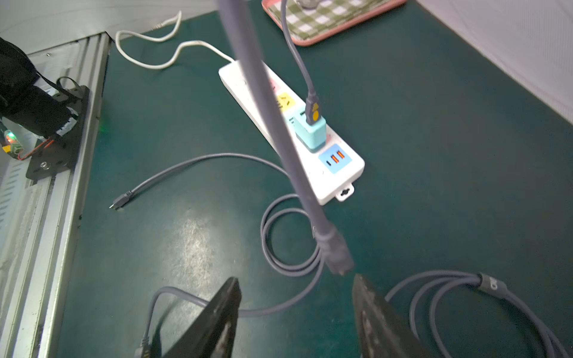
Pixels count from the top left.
Prompt: In the approach direction, what's the distance between the fingertips and the white power strip? In m, please. Digits only.
Response: 0.182

Prompt: To get my fingers lined up with the white power strip, which way and how far do I move sideways? In m, please. Digits only. Use signs: + is right.
Response: 0.053

